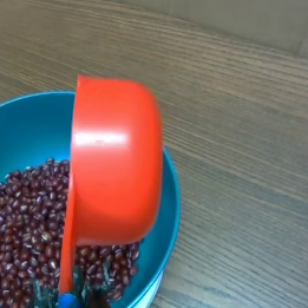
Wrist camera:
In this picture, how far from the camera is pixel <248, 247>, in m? About 0.318 meters.
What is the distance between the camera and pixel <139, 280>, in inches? Looks like 9.6 inches.
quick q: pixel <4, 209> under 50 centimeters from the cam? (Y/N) Y
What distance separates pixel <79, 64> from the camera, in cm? The camera is 42.6 centimeters from pixel <79, 64>.
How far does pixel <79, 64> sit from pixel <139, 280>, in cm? Close to 26.8 centimeters.
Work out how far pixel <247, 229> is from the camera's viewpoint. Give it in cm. Approximately 32.6 centimeters.
